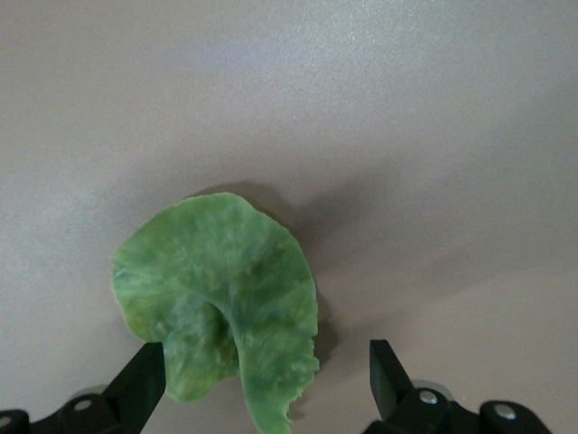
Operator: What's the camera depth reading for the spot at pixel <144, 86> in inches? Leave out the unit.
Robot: 6.3
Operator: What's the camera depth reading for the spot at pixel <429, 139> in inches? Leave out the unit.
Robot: 6.3
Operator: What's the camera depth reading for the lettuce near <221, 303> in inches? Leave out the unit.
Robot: 7.3
